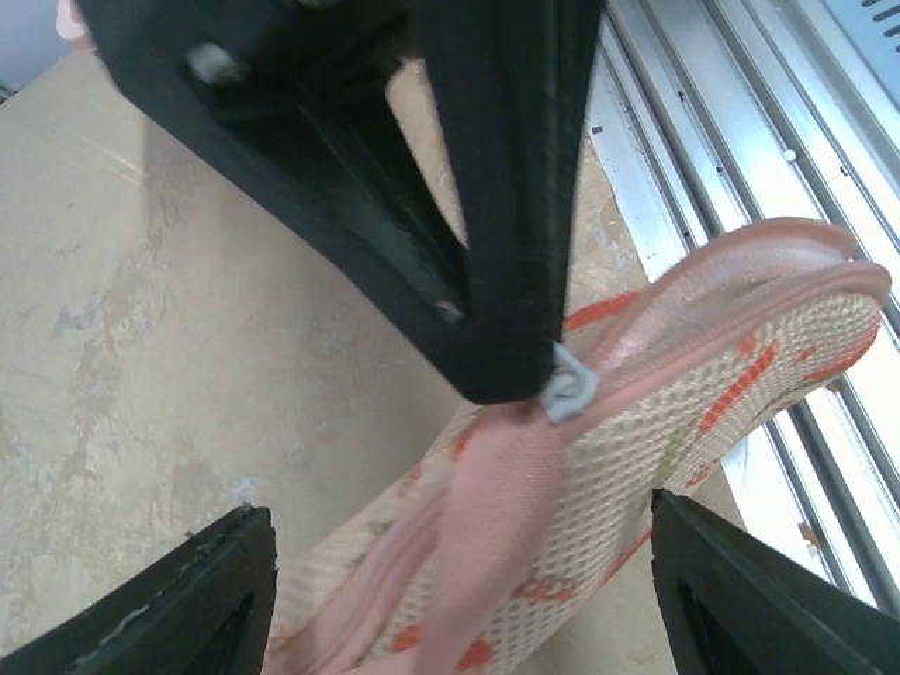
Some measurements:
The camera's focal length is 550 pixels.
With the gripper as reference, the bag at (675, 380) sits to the right.
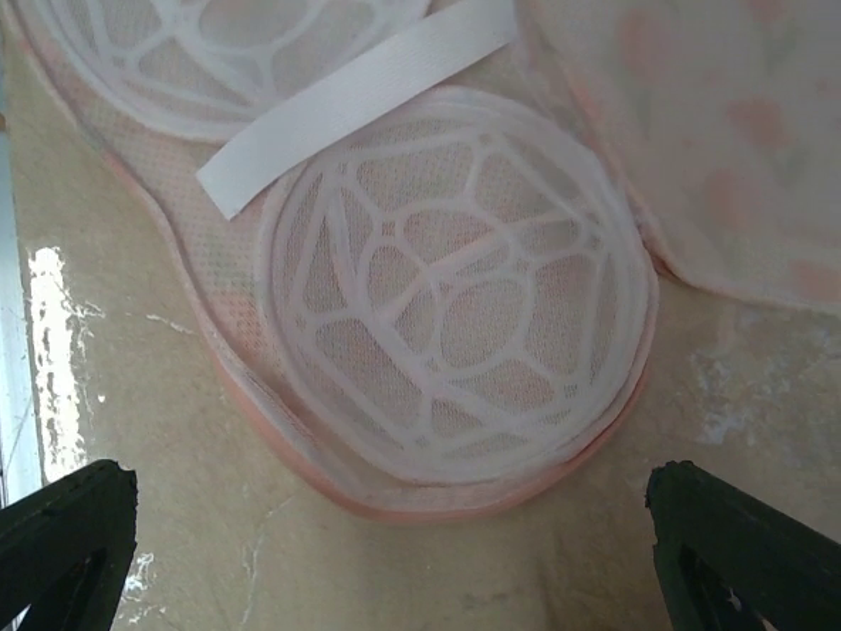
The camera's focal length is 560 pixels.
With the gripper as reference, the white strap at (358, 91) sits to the left.
